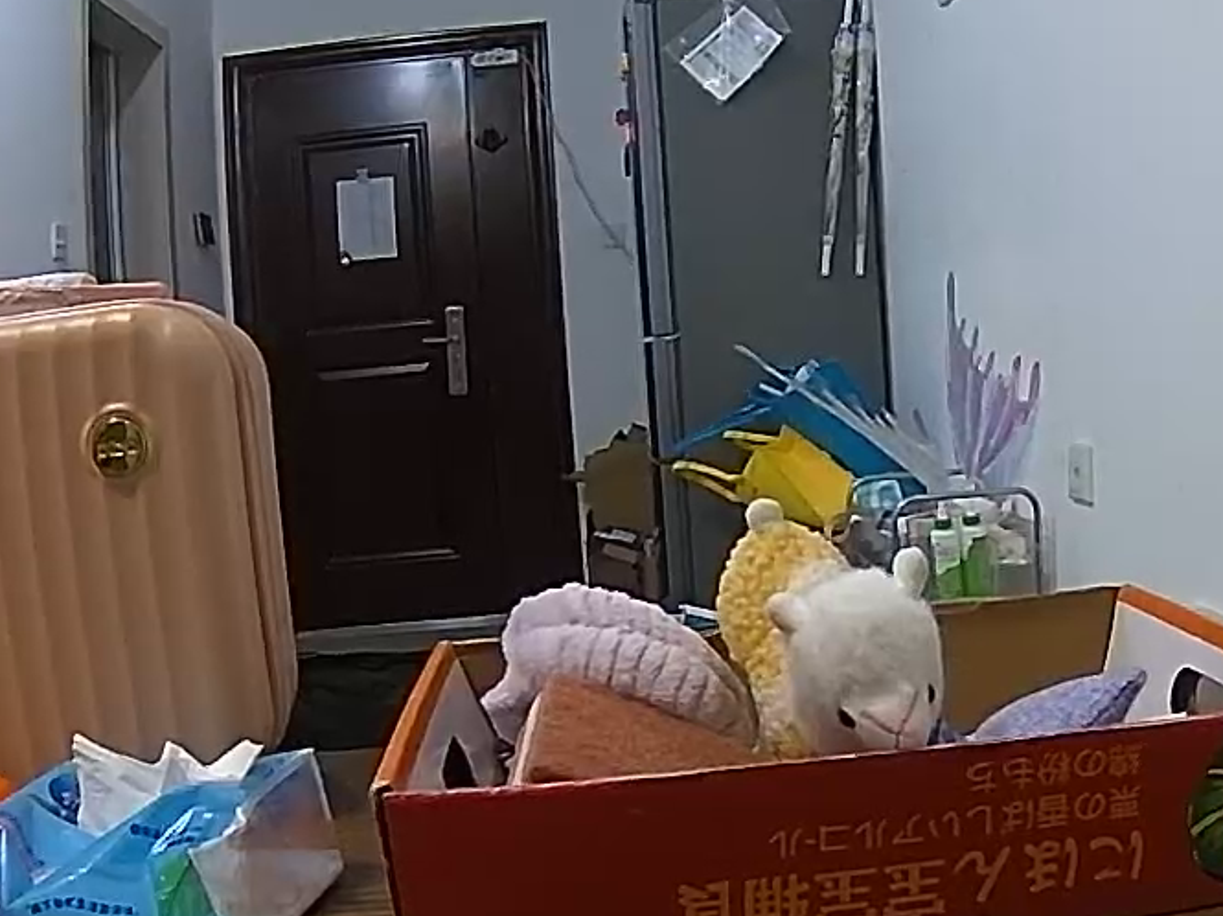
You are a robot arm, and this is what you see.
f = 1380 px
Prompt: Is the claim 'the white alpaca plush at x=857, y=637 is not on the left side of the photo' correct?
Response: Yes.

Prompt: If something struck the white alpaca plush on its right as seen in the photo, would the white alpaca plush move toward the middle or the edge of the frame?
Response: The middle.

